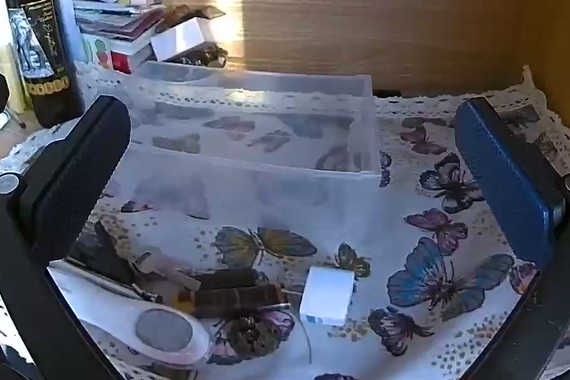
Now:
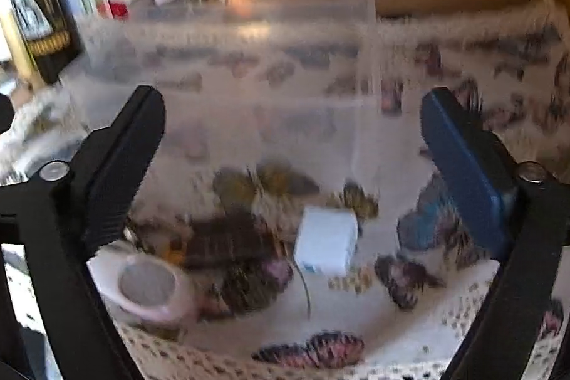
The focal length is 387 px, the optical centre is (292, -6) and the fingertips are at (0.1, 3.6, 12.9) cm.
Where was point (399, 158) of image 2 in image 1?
[388, 224]
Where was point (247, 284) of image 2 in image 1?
[257, 332]
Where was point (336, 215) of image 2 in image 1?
[336, 272]
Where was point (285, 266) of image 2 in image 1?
[287, 317]
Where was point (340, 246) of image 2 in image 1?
[342, 299]
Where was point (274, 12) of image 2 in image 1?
[271, 81]
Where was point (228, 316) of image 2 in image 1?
[235, 360]
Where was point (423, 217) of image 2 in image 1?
[411, 277]
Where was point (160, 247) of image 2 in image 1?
[168, 297]
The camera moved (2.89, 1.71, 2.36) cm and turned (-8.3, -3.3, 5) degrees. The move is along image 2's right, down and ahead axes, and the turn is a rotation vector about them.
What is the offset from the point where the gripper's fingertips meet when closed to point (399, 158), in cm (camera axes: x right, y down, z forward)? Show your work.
In image 1: (388, 224)
Lens distortion: too large to triangulate
Depth: about 26.4 cm
Right of the camera: about 8.0 cm
Down from the camera: about 12.3 cm
Offset = (right, down, depth) - fingertips = (8.0, 12.3, 26.4) - (0.1, 3.6, 12.9) = (7.9, 8.7, 13.5) cm
Between the fingers? no
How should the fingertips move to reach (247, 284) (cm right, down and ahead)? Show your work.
In image 1: (257, 332)
Lens distortion: too large to triangulate
Depth: about 17.8 cm
Right of the camera: about -2.7 cm
Down from the camera: about 16.9 cm
Offset = (right, down, depth) - fingertips = (-2.7, 16.9, 17.8) - (0.1, 3.6, 12.9) = (-2.8, 13.3, 4.9) cm
Between the fingers? no
